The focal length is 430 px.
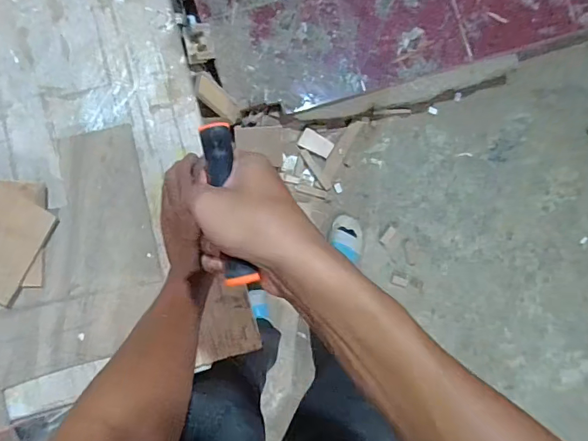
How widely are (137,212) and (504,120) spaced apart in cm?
110.4

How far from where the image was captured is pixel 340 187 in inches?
49.27

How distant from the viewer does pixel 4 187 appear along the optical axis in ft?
1.704

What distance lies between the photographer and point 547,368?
1322mm

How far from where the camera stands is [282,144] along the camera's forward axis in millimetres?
1220

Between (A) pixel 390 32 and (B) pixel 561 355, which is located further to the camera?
(B) pixel 561 355

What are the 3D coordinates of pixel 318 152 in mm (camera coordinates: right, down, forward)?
(68, -195, 1234)

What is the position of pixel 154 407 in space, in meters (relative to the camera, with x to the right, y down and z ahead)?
(-0.100, 0.134, 0.309)

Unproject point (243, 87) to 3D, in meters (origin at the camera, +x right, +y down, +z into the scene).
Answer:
(-0.132, -0.346, 1.118)

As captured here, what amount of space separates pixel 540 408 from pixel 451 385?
1.346 meters

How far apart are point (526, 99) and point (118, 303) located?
3.941 ft

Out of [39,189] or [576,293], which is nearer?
[39,189]

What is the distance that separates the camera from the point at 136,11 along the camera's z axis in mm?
538

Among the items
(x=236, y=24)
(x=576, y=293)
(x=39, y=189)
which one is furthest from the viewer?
(x=576, y=293)

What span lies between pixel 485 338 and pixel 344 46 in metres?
0.937

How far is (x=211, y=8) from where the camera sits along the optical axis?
110.8 centimetres

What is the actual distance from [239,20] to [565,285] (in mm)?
1199

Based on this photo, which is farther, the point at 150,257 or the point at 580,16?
the point at 580,16

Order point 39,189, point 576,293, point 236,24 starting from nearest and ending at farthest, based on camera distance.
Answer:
point 39,189 → point 236,24 → point 576,293

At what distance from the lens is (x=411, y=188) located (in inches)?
49.81

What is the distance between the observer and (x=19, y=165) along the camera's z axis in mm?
534

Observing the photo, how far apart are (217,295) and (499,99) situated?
1048mm

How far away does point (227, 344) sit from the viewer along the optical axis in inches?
22.49
